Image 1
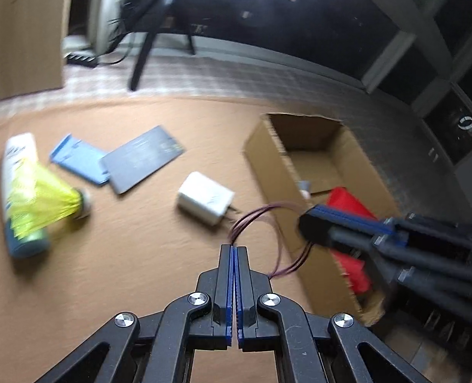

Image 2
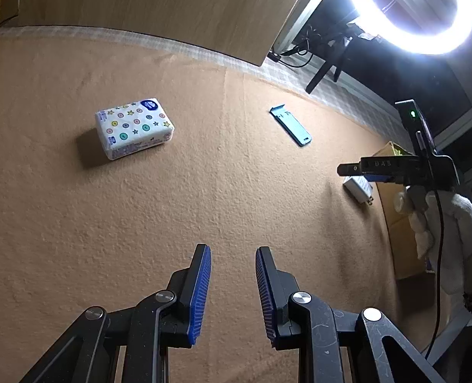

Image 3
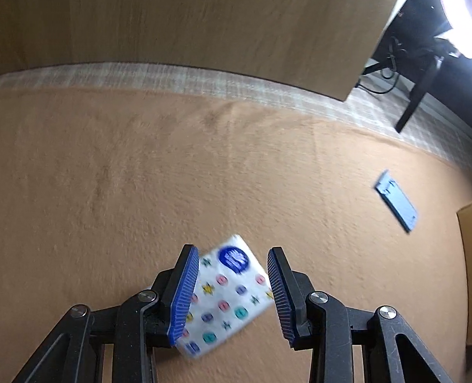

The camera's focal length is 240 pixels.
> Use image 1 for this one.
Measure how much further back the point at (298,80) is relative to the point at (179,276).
about 331 millimeters
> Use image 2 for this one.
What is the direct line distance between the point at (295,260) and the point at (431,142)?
about 216 millimeters
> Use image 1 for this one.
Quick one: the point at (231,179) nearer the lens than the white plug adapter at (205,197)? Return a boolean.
false
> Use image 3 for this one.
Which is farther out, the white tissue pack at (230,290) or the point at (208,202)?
the point at (208,202)
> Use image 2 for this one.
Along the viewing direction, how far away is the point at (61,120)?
about 205 millimeters
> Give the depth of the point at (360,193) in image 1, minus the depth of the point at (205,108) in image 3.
93 millimeters
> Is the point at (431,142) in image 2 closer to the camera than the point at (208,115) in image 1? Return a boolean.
true
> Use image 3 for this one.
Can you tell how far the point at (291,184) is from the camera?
about 215 millimeters
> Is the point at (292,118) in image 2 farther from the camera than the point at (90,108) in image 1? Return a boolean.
true
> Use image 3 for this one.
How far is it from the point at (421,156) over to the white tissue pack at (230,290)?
about 375 millimeters
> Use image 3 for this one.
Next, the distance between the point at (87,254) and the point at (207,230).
about 97 millimeters
